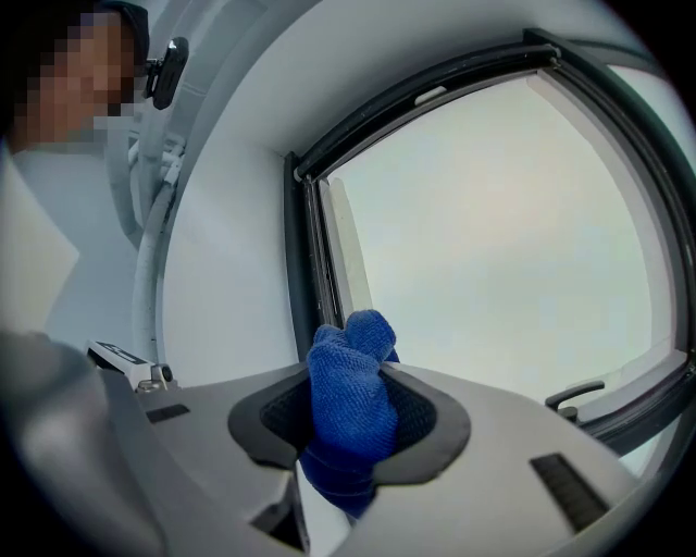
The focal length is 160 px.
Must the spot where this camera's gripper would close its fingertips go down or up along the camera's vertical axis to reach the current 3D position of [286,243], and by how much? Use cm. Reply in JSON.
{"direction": "up", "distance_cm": 14.1}

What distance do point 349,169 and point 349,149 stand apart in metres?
0.06

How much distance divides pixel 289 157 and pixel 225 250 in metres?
0.41

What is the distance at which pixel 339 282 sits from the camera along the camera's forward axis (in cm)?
40.3

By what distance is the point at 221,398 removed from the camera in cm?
4.6

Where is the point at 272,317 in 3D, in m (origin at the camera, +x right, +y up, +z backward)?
(-0.166, -0.086, -0.328)

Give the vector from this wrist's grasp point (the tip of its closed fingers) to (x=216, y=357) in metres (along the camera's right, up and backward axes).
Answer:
(-0.220, -0.084, -0.113)

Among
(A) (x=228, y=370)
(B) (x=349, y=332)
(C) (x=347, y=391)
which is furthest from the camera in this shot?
(A) (x=228, y=370)

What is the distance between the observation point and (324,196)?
1.510 ft

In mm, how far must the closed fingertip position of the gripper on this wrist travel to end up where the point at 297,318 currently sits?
277

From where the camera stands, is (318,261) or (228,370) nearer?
(228,370)

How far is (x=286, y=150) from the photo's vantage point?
0.47m

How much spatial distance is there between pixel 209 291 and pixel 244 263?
92 millimetres

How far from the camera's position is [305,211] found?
0.43 m

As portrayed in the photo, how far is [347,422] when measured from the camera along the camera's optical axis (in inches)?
2.44

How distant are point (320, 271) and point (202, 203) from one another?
300 mm

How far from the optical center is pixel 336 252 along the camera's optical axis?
1.397 ft

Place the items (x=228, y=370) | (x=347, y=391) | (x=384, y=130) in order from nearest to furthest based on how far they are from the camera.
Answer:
(x=347, y=391) → (x=228, y=370) → (x=384, y=130)

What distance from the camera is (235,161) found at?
33.6cm

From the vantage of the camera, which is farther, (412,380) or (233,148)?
(233,148)

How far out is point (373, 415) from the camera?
6.6cm

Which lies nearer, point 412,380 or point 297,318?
point 412,380

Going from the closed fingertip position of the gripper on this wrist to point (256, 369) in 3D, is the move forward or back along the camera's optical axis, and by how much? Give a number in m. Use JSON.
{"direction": "forward", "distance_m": 0.159}

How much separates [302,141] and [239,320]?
570mm

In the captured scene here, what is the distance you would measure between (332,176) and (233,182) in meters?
0.29

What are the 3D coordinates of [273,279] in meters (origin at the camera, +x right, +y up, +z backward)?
(-0.175, -0.005, -0.358)

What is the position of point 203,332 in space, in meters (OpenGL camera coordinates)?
(-0.245, -0.093, -0.215)
